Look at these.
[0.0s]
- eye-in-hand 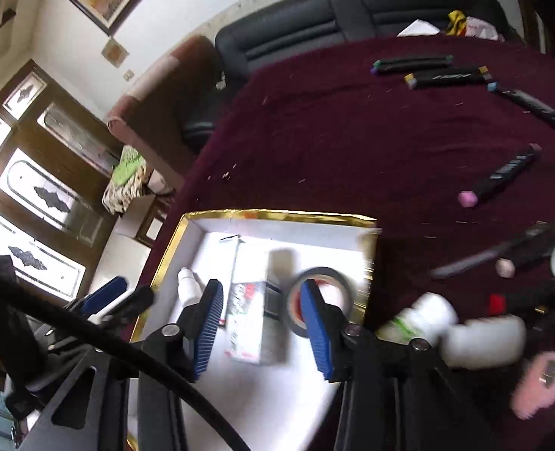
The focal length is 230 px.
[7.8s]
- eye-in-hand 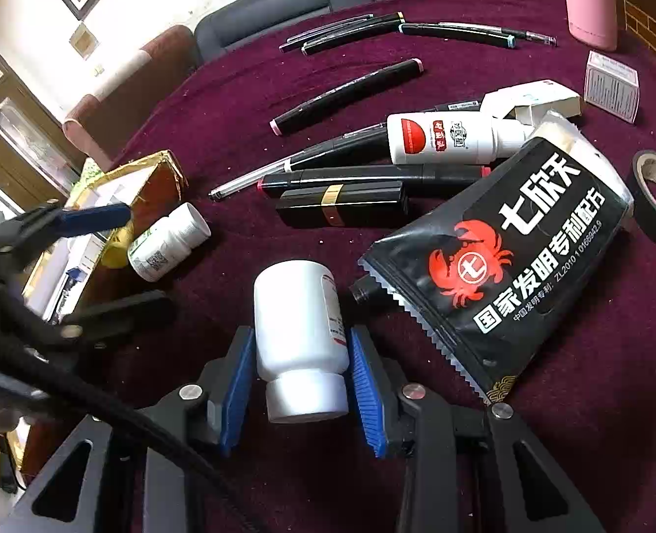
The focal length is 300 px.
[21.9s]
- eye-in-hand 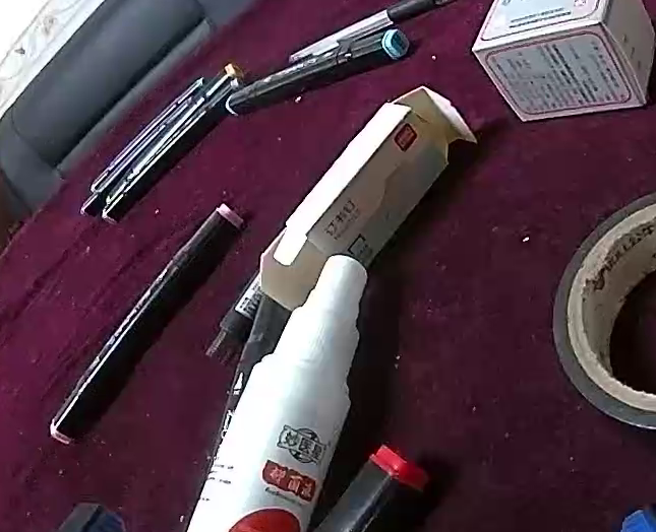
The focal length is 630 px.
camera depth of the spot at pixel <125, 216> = 44.1 centimeters
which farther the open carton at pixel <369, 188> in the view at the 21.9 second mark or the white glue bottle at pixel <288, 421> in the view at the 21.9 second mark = the open carton
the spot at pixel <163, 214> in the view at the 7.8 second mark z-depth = 23.3 centimeters
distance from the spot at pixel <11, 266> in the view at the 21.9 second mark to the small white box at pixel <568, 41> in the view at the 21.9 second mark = 64.9 centimeters
